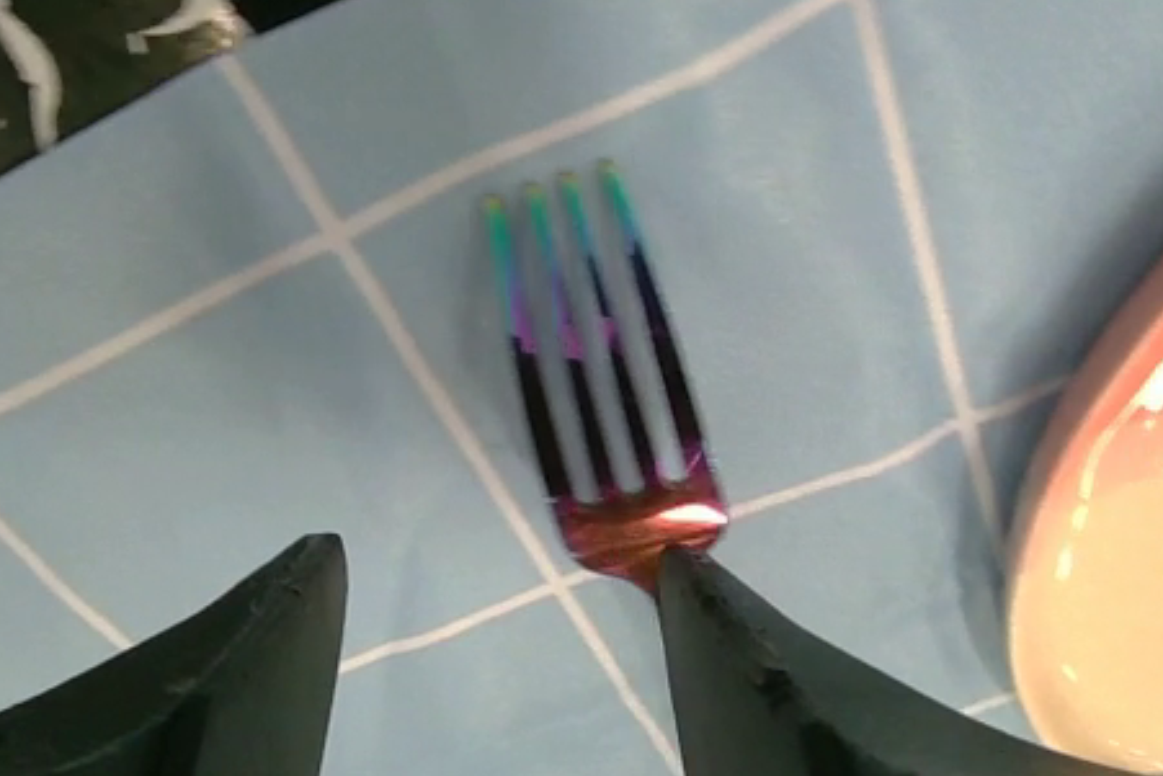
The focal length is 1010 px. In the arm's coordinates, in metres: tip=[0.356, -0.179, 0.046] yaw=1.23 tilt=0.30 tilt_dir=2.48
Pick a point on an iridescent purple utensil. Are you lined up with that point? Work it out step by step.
Iridescent purple utensil: at (627, 498)
Where the gripper would land: (486, 441)
Gap right in the picture ≈ 0.020 m
Gap up in the picture ≈ 0.004 m
Picture right, in the arm's axes = (cos(yaw), sin(yaw)) = (cos(1.23), sin(1.23)) = (0.334, 0.942)
Picture up, in the arm's axes = (-sin(yaw), cos(yaw)) = (-0.942, 0.334)
Move = gap right · picture right + gap up · picture up = 0.020 · (0.334, 0.942) + 0.004 · (-0.942, 0.334) = (0.003, 0.020) m
Goal = tip + move = (0.356, -0.179) + (0.003, 0.020) = (0.359, -0.159) m
Distance to move = √(0.003² + 0.020²) = 0.02022 m
Lined up (within 0.02 m)? 0.02022 ≥ 0.02, so no
